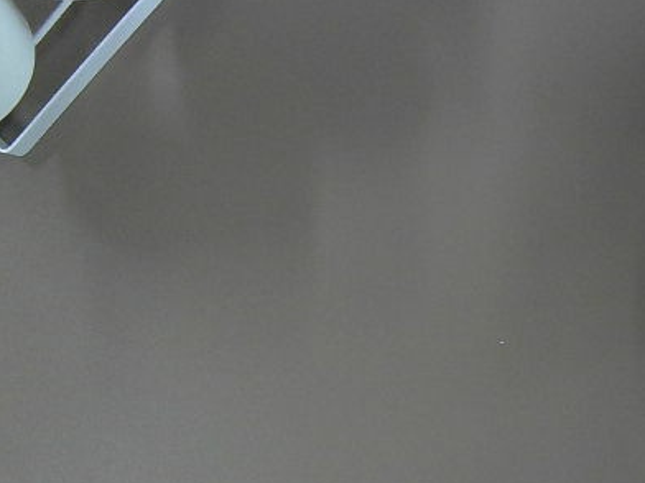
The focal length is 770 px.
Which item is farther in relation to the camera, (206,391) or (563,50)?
(206,391)

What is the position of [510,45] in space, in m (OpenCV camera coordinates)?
(0.086, -0.090, 0.349)

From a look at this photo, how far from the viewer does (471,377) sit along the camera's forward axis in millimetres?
352

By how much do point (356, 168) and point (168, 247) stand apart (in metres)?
0.097

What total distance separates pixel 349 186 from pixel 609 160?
0.120m

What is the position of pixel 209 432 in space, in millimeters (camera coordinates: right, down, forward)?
(-54, 92, 371)

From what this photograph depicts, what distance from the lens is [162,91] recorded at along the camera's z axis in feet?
1.228

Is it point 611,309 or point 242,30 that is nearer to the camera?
point 611,309

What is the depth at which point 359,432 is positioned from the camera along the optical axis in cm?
36.0

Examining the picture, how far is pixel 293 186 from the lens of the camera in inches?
14.37

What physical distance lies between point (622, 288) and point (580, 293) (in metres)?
0.020

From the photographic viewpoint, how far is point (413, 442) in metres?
0.356

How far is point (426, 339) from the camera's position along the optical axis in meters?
0.355

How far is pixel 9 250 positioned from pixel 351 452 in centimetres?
19.2

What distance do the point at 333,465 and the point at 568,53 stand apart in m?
0.222

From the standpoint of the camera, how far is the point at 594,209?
34.4 centimetres

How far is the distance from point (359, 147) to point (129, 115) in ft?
0.364

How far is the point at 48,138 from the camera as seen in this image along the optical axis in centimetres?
38.2

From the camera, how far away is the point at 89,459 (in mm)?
379

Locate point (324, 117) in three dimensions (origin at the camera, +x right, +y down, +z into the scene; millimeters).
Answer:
(1, -58, 363)

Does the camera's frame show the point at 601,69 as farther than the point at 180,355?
No
